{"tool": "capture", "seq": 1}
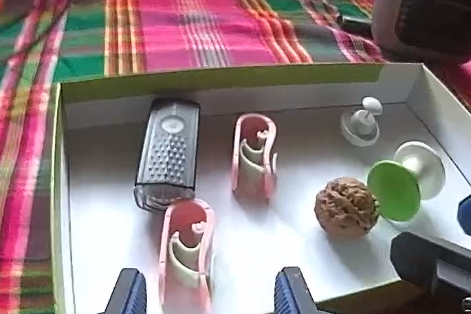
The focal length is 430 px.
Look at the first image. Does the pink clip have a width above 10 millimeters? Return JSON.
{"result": true}
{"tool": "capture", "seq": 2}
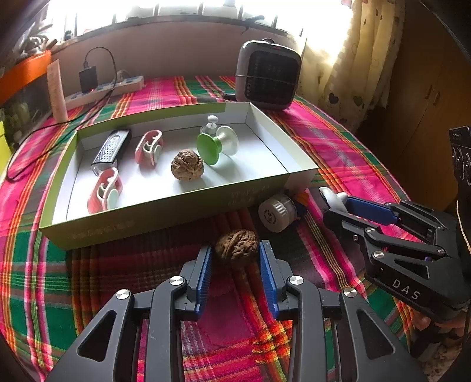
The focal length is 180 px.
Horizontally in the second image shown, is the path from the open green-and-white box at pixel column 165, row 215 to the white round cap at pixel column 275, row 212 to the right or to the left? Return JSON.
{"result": "right"}
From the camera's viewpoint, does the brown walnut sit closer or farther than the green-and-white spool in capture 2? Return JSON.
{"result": "closer"}
